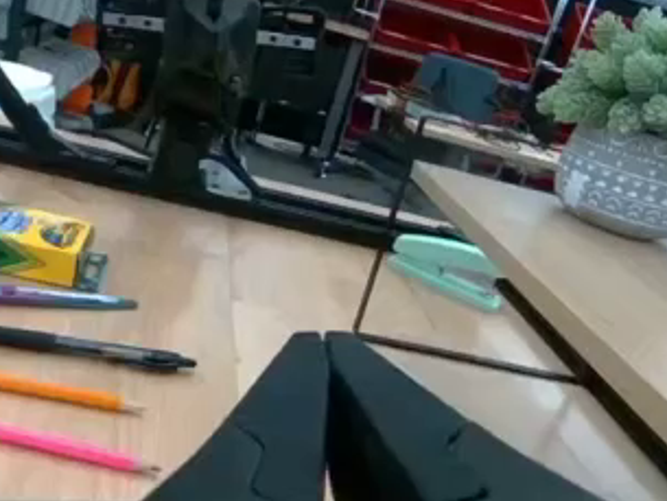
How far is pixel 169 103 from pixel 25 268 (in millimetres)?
285

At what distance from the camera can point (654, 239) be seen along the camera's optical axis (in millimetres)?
477

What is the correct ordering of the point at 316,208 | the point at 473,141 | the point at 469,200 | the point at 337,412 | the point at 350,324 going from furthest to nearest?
the point at 473,141
the point at 316,208
the point at 350,324
the point at 469,200
the point at 337,412

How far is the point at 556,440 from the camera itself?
1.663 ft

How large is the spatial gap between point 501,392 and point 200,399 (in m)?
0.24

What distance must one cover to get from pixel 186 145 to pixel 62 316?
0.31 metres

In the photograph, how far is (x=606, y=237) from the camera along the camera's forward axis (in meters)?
0.46

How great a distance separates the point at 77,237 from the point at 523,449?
1.126ft

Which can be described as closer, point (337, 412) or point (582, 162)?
point (337, 412)

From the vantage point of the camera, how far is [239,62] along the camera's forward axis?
542 mm

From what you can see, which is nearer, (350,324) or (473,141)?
(350,324)

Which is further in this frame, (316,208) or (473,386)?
(316,208)

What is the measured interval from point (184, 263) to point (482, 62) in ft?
12.98

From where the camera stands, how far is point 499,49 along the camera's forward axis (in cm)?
430.7

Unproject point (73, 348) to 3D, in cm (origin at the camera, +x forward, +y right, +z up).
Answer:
(41.1, -15.7, -5.9)

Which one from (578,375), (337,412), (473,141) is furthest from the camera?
(473,141)

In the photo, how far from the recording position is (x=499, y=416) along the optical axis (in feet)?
1.69

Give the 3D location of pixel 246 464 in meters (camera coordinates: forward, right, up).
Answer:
(0.065, -0.008, -0.020)

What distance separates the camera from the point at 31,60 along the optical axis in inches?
97.03

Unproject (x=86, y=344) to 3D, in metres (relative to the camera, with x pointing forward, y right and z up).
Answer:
(0.415, -0.150, -0.057)

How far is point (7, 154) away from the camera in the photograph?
0.68 meters

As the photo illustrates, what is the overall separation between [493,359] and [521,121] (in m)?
2.82

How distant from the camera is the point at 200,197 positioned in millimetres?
737
